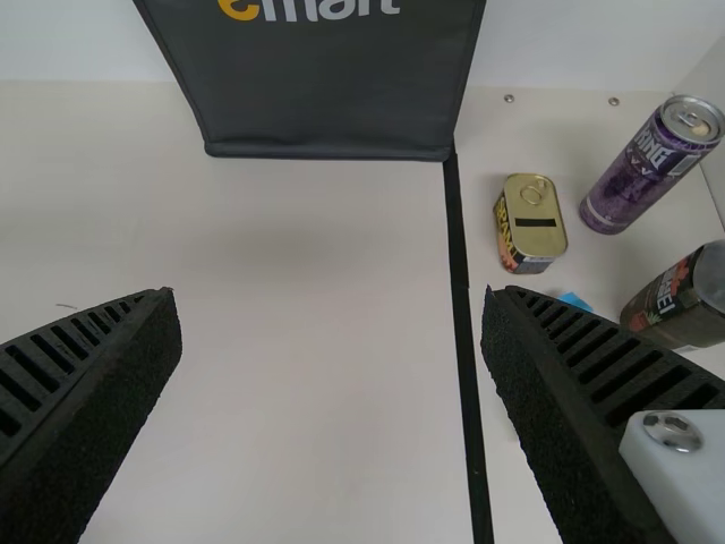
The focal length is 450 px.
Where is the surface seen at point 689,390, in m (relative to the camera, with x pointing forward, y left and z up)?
(0.072, -0.053, -0.019)

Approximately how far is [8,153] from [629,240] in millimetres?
748

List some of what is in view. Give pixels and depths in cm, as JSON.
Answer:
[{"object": "dark jar", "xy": [680, 297], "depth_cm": 36.4}, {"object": "purple can", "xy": [653, 166], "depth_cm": 40.3}]

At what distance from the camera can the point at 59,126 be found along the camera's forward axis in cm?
55.9

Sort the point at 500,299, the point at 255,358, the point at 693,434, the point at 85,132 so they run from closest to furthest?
the point at 693,434
the point at 500,299
the point at 255,358
the point at 85,132

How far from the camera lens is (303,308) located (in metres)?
0.461

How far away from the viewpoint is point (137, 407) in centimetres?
9.2

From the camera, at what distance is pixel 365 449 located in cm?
40.6

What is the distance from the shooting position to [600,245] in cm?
50.2

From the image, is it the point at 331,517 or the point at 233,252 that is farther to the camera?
the point at 233,252

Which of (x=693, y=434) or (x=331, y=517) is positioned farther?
(x=331, y=517)

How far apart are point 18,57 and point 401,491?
687mm

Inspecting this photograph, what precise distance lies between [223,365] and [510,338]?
0.387 m

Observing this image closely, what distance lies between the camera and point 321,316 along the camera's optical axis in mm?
458

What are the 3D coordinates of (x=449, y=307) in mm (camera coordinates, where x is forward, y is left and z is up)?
(465, -89, -38)

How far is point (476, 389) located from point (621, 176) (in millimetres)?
257

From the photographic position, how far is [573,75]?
586mm

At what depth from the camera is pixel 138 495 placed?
1.266 ft
